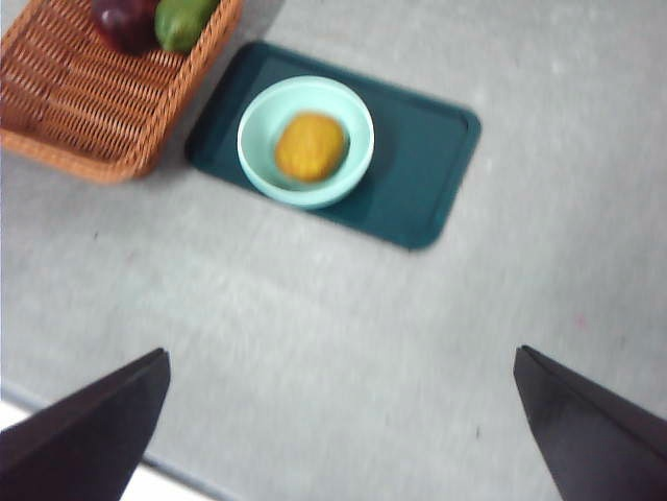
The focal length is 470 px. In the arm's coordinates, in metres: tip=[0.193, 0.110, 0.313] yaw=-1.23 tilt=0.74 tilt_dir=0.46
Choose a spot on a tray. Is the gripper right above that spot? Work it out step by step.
Tray: pixel (401, 200)
Spot straight below the gripper: (376, 407)
Offset right in the image ≈ 0.027 m
Offset up in the image ≈ 0.188 m
Image right, in the arm's axes = (cos(yaw), sin(yaw)) = (cos(-1.23), sin(-1.23)) = (0.334, -0.942)
Image up, in the arm's axes = (-sin(yaw), cos(yaw)) = (0.942, 0.334)
Move = offset right × image right + offset up × image up = 0.027 × (0.334, -0.942) + 0.188 × (0.942, 0.334) = (0.186, 0.037) m
New position = tip + move = (0.193, 0.110) + (0.186, 0.037) = (0.379, 0.147) m
Length of the move = √(0.186² + 0.037²) = 0.190 m
Lined up (within 0.02 m)? 0.190 ≥ 0.02, so no
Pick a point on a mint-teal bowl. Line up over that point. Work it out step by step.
Mint-teal bowl: pixel (267, 115)
Spot straight below the gripper: (376, 407)
Offset right in the image ≈ -0.095 m
Offset up in the image ≈ 0.251 m
Image right, in the arm's axes = (cos(yaw), sin(yaw)) = (cos(-1.23), sin(-1.23)) = (0.334, -0.942)
Image up, in the arm's axes = (-sin(yaw), cos(yaw)) = (0.942, 0.334)
Move = offset right × image right + offset up × image up = -0.095 × (0.334, -0.942) + 0.251 × (0.942, 0.334) = (0.205, 0.173) m
New position = tip + move = (0.193, 0.110) + (0.205, 0.173) = (0.398, 0.283) m
Length of the move = √(0.205² + 0.173²) = 0.268 m
Lined up before moving (within 0.02 m)? 0.268 ≥ 0.02, so no
